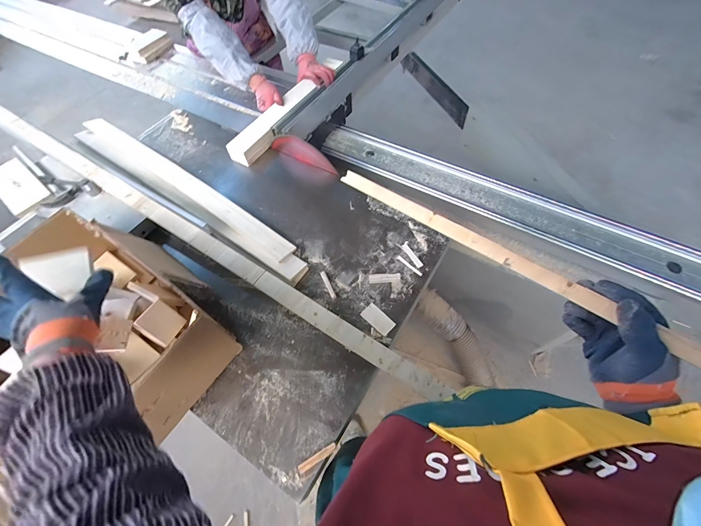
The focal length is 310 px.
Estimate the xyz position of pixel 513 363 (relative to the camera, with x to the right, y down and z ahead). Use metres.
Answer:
(0.719, 0.441, 1.354)

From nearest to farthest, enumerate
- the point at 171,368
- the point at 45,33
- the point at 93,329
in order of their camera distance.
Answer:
the point at 93,329 → the point at 171,368 → the point at 45,33

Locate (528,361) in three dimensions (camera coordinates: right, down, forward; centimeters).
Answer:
(77.2, 42.9, 133.8)

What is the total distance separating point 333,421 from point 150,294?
436 millimetres

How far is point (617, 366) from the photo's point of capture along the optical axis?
34.5 centimetres

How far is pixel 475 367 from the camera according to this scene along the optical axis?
3.968ft

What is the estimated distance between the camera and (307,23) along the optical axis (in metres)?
1.034

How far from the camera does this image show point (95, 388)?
1.003 feet

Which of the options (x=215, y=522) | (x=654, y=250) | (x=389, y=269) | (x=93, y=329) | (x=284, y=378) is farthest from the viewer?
(x=215, y=522)

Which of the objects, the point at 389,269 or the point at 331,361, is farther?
the point at 389,269

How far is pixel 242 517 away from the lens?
45.55 inches

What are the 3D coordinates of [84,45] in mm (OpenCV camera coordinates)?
(-1235, -1009, 1428)

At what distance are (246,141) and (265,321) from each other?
1.914 ft

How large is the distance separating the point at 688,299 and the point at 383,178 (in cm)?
82.7

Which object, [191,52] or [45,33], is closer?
[191,52]

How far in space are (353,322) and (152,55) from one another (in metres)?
1.455

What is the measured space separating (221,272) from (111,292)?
0.682 ft

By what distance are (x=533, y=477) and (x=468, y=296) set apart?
103.1cm

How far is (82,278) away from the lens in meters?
0.477

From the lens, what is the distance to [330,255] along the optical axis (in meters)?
0.742

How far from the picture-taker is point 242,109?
1.098m

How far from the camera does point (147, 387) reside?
46.6cm

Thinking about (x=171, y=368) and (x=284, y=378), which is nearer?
(x=171, y=368)
